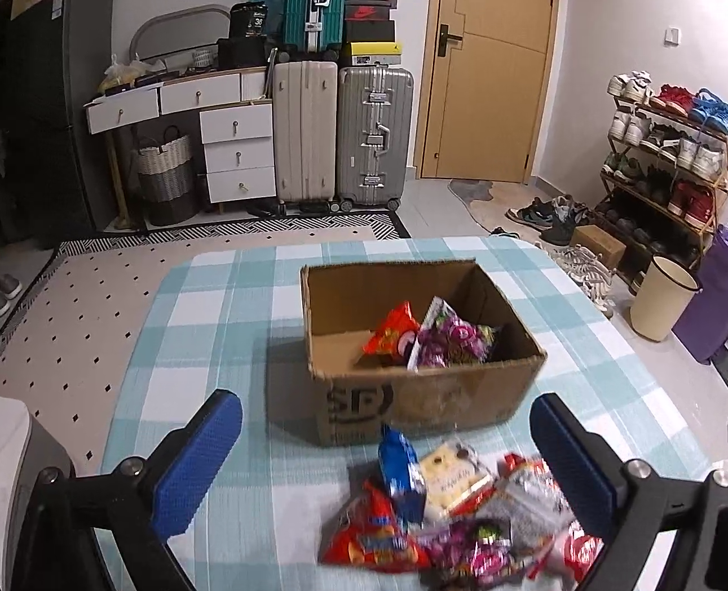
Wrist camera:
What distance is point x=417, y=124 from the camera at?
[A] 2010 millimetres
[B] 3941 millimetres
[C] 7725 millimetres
A
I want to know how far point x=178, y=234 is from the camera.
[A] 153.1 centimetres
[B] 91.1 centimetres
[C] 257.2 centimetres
A
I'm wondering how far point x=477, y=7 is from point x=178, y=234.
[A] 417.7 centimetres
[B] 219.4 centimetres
B
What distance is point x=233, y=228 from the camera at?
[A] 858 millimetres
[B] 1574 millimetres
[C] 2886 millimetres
B
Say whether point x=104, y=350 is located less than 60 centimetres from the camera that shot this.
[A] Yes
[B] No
B
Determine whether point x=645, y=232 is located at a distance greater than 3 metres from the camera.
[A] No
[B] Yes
A
